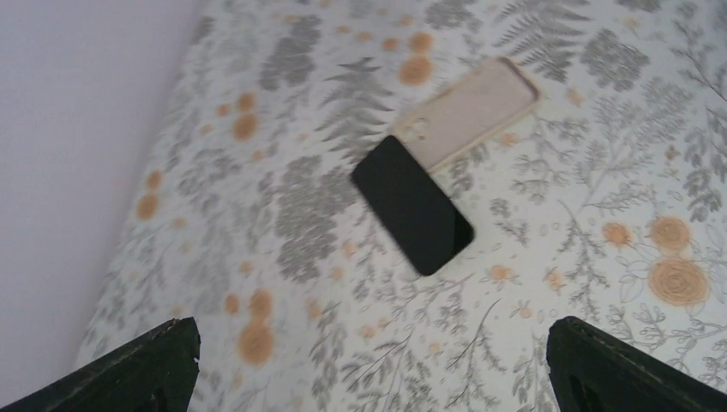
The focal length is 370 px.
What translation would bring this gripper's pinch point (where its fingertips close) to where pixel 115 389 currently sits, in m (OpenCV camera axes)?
(-0.046, -0.002, -0.030)

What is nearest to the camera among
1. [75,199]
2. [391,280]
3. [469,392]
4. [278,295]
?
[469,392]

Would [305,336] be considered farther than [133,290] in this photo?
No

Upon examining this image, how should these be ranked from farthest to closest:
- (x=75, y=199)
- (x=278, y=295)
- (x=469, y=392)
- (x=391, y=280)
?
1. (x=75, y=199)
2. (x=278, y=295)
3. (x=391, y=280)
4. (x=469, y=392)

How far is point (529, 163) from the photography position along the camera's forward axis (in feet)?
1.213

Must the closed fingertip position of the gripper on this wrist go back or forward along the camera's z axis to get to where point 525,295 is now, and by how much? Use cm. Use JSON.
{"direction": "forward", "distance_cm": 24.1}

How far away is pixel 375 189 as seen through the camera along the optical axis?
1.328ft

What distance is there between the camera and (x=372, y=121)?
0.444 m

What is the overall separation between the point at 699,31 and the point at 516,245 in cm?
27.3

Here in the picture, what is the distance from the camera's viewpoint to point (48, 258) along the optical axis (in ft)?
1.470

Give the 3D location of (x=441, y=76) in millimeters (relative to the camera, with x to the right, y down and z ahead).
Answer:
(90, -149, 431)

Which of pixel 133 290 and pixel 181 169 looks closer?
pixel 133 290

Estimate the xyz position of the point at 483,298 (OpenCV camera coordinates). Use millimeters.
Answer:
(111, 87, 347)

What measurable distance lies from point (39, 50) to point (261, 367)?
43.4cm

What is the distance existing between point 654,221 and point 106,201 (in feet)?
2.091

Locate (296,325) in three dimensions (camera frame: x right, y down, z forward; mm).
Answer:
(-74, 129, 398)

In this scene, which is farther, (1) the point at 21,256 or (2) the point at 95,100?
(2) the point at 95,100

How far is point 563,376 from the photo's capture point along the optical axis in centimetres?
8.7

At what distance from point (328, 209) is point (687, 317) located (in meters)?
0.338

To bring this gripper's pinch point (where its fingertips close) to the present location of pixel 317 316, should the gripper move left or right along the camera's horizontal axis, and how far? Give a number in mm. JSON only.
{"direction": "left", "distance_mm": 52}

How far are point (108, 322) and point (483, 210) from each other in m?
0.493

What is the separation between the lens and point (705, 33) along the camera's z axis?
352mm

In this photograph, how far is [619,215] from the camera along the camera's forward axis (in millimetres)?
330

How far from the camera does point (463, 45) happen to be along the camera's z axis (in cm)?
43.4

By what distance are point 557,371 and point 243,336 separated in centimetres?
38.8

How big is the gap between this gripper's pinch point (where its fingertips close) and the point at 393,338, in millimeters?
284

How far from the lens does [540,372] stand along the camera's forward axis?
31.5 centimetres
